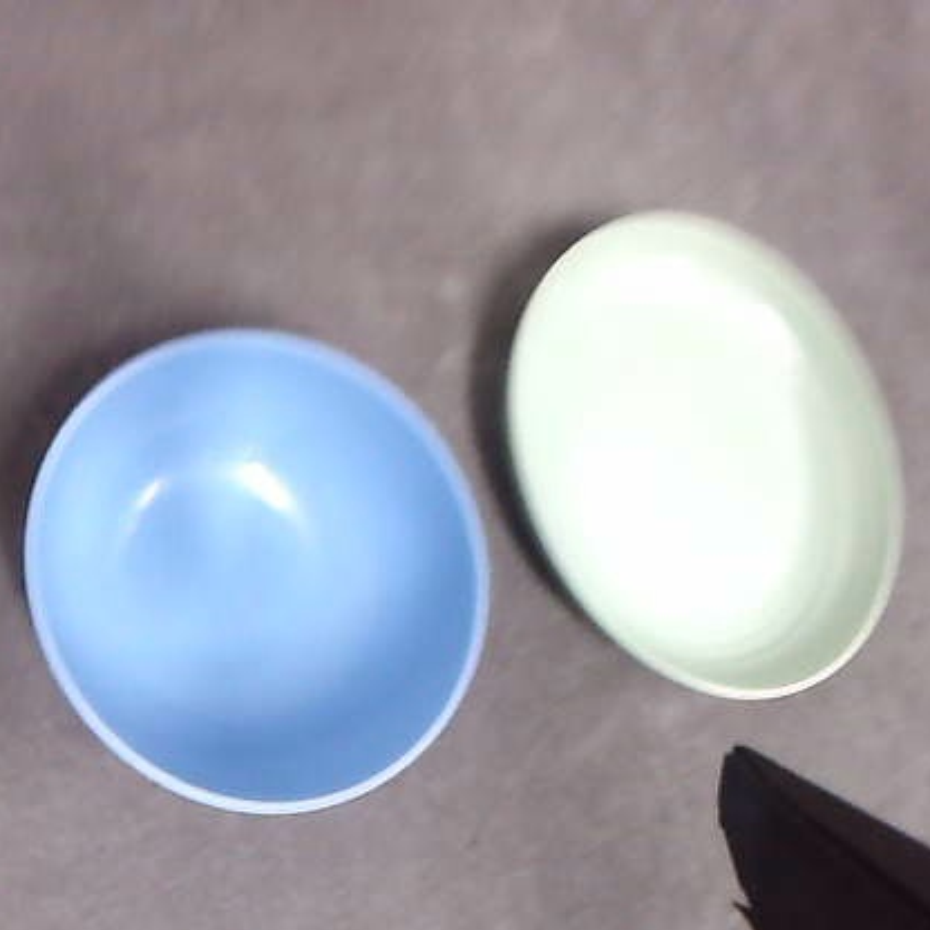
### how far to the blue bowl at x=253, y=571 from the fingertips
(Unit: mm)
My estimate: 212 mm.

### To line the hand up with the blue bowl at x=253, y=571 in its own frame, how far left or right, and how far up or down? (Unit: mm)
The gripper should go 33 mm left and 55 mm down.

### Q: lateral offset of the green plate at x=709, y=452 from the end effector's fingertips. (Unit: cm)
For the green plate at x=709, y=452: 15.2 cm right.

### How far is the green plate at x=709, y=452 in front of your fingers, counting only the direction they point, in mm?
About 313 mm, forward only.

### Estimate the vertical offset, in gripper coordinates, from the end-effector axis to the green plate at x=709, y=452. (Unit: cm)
The gripper should go 4.6 cm down.

